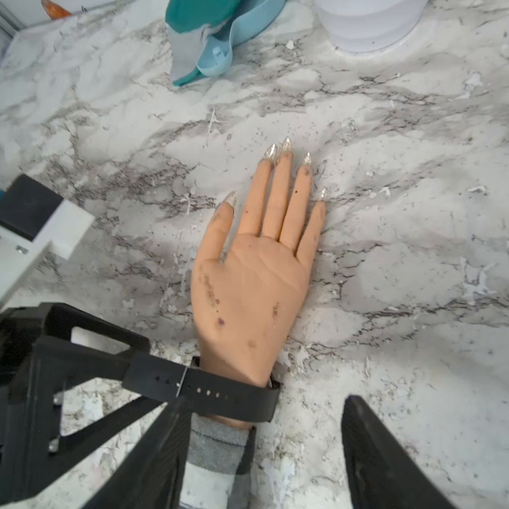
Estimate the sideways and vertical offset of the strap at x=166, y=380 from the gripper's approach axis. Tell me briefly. Go 5.3 cm to the left and 4.6 cm down.
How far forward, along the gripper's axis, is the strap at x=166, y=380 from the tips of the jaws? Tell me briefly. About 5.2 cm along the axis.
